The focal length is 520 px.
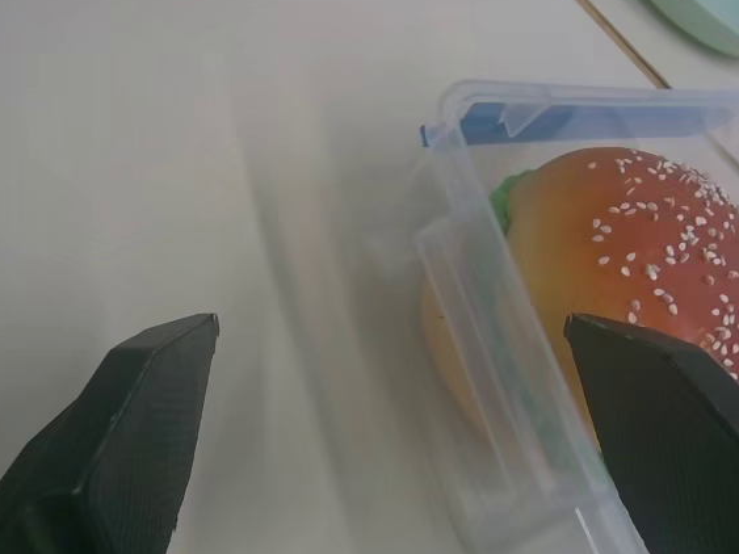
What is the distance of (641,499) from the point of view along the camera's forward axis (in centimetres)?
7.5

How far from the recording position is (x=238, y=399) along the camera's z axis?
12.2cm

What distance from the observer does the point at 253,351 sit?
0.128 metres

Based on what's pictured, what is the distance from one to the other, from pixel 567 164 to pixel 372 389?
0.079 m

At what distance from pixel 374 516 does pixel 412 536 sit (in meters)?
0.011

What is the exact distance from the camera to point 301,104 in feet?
0.533

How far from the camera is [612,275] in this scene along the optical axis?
0.394 feet

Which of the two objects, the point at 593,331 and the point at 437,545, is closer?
the point at 593,331

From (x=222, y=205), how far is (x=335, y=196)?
0.105 ft

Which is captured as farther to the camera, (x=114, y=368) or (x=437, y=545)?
(x=437, y=545)

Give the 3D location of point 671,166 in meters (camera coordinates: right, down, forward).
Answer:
(0.083, -0.031, 0.143)

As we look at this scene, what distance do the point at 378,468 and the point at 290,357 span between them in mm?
35

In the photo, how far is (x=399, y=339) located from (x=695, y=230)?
80mm

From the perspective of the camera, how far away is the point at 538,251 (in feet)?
0.430

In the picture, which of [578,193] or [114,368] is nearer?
[114,368]

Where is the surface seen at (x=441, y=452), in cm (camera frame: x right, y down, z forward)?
(1.9, 4.6, 13.6)

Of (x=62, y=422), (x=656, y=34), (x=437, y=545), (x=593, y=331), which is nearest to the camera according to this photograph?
(x=62, y=422)

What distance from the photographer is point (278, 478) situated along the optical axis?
0.389 feet

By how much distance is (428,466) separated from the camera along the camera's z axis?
0.133 metres

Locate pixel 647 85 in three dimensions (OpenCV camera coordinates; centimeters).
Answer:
(12.8, -8.8, 23.9)

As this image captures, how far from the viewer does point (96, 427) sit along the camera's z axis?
0.060 m

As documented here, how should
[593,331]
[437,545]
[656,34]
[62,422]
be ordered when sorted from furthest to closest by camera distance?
[656,34], [437,545], [593,331], [62,422]

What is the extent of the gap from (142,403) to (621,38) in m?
0.268
